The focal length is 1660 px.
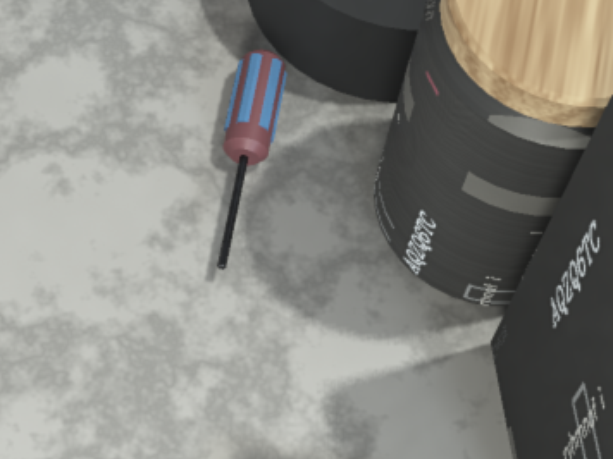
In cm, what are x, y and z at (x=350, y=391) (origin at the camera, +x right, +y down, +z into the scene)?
(1.6, 5.7, 58.6)

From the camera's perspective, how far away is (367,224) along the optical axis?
0.621m

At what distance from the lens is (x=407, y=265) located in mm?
606

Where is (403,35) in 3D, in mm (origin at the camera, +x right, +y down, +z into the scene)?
(36, -72, 611)

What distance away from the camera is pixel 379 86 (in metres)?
0.641

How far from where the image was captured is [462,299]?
1.977 ft

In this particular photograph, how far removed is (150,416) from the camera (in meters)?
0.573

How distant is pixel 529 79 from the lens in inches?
19.53

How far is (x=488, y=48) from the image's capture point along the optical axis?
50.0 cm

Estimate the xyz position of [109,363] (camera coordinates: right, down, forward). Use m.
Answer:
(-0.069, 0.047, 0.581)

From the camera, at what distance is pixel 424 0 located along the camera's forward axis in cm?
61.6

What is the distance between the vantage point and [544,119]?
504 mm
